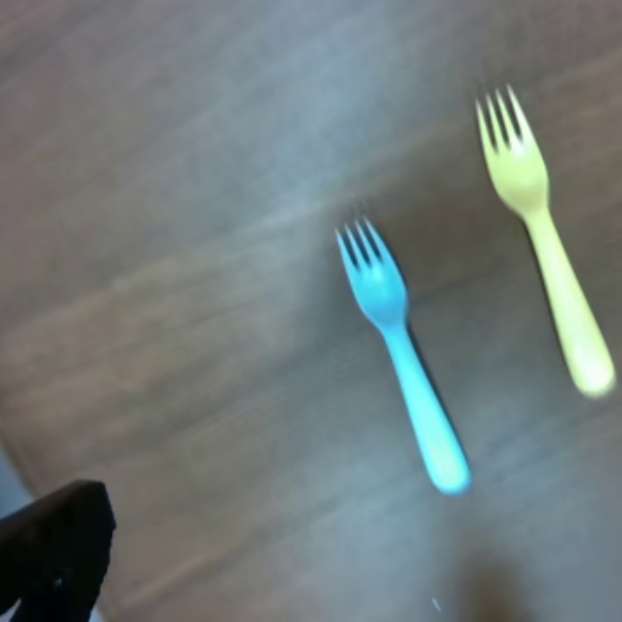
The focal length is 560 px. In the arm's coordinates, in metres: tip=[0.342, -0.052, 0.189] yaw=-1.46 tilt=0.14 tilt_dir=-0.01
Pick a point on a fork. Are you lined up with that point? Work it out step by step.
Fork: pixel (375, 277)
Going straight down, the gripper lands at: (364, 268)
Gap right in the image ≈ 0.006 m
Gap up in the image ≈ -0.004 m
Image right, in the arm's axes = (cos(yaw), sin(yaw)) = (cos(-1.46), sin(-1.46)) = (0.111, -0.994)
Image up, in the arm's axes = (-sin(yaw), cos(yaw)) = (0.994, 0.111)
Move = gap right * image right + gap up * image up = 0.006 * (0.111, -0.994) + (-0.004) * (0.994, 0.111) = (-0.003, -0.006) m
Goal = tip + move = (0.342, -0.052) + (-0.003, -0.006) = (0.339, -0.058) m
Distance to move = sqrt((-0.003)^2 + (-0.006)^2) = 0.007 m
Lined up (within 0.02 m)? 0.007 < 0.02, so yes
